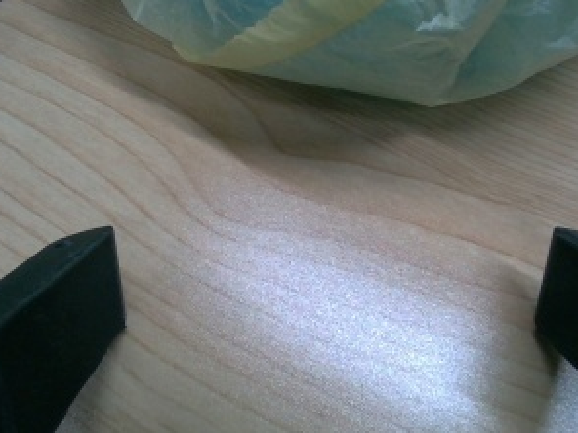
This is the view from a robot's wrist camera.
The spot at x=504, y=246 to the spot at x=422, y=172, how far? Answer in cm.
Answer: Straight line: 3 cm.
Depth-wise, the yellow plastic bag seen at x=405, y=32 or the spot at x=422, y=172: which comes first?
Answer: That's the yellow plastic bag seen at x=405, y=32.
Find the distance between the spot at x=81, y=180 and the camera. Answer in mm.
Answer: Roughly 113 mm from the viewpoint.
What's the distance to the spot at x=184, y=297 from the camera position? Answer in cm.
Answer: About 10 cm from the camera.
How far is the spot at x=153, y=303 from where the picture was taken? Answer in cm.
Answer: The spot at x=153, y=303 sits about 10 cm away.
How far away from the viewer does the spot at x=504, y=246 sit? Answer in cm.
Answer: Close to 10 cm.
